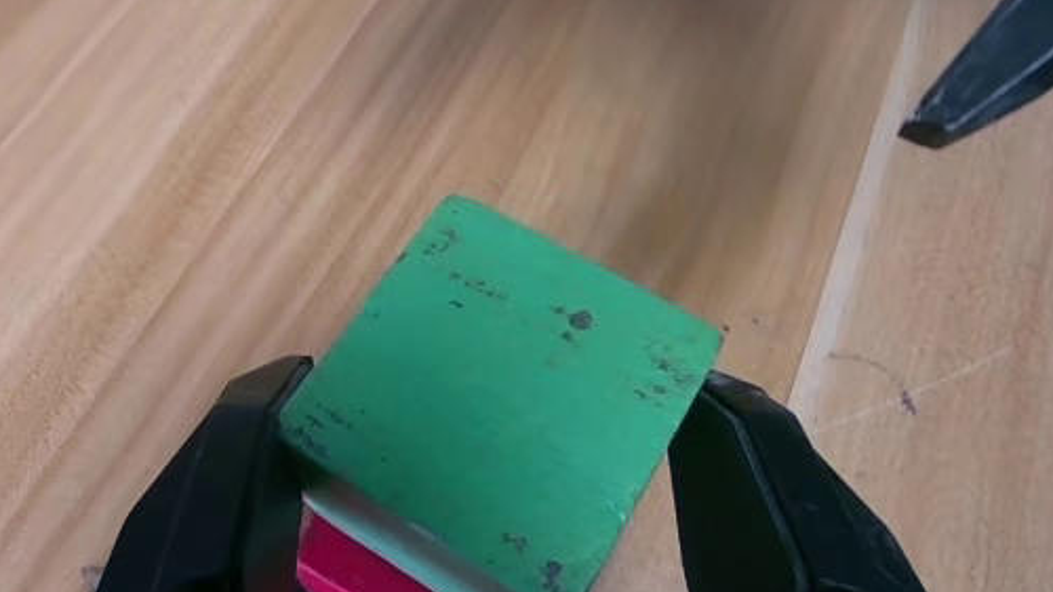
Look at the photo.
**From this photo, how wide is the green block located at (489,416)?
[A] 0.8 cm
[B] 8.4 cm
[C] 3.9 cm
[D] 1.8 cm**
C

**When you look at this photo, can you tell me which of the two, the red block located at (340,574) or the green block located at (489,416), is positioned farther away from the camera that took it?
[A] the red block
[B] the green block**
A

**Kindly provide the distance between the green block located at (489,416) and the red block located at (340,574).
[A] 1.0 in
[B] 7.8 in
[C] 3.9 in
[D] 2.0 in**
D

